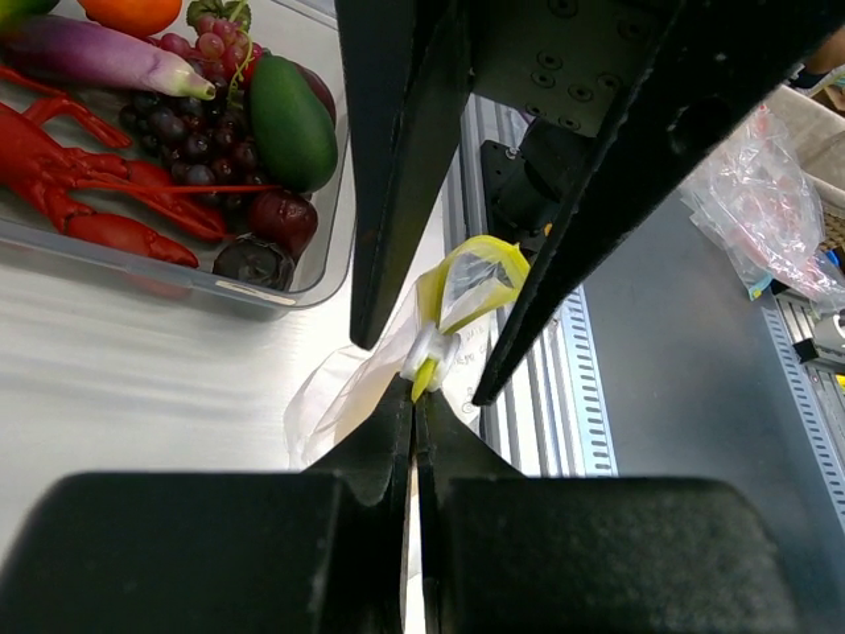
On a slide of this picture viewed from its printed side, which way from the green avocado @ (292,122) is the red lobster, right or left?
left

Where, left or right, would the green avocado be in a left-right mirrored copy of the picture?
right

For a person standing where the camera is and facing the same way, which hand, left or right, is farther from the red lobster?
right

